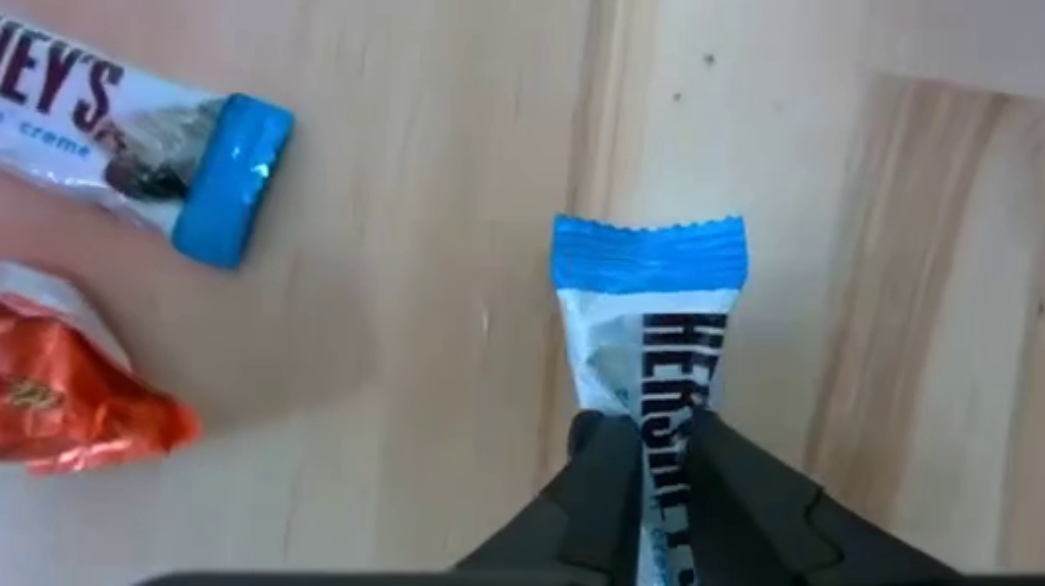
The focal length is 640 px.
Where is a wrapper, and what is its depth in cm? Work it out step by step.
Position in the image: (160, 150)
Endpoints: (84, 199), (129, 66)
Span in pixels = √((129 − 84)² + (199 − 66)²) = 140 px
Real span ≈ 2.6 cm
Depth = focal length × real span / span in pixels = 640 × 2.6 / 140 = 11.9 cm
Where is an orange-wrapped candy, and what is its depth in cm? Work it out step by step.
Position in the image: (66, 413)
Endpoints: (82, 296), (82, 468)
Span in pixels = 468 − 296 = 172 px
Real span ≈ 3.0 cm
Depth = focal length × real span / span in pixels = 640 × 3.0 / 172 = 11.2 cm
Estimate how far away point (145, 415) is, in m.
0.109
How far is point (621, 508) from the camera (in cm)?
7.2
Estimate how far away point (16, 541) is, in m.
0.127
